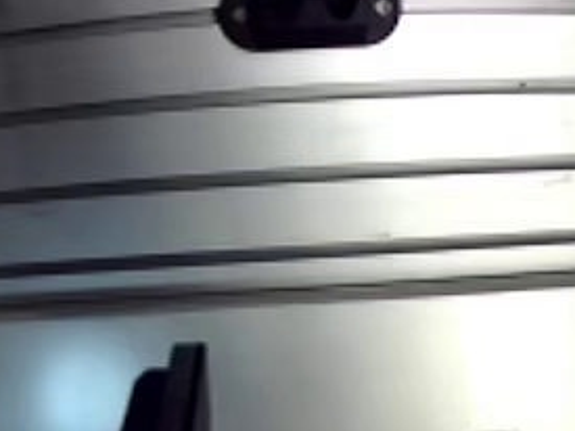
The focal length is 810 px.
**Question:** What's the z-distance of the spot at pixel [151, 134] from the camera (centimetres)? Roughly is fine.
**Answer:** roughly 48 cm

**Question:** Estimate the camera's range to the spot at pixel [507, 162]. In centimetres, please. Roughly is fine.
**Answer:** roughly 49 cm

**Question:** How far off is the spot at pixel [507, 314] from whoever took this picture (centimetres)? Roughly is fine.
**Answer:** roughly 51 cm

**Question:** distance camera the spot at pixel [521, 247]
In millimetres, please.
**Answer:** roughly 508 mm

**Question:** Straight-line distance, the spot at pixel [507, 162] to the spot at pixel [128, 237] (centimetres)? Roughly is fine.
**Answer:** roughly 24 cm

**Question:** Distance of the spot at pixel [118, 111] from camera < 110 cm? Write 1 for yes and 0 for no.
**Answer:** 1

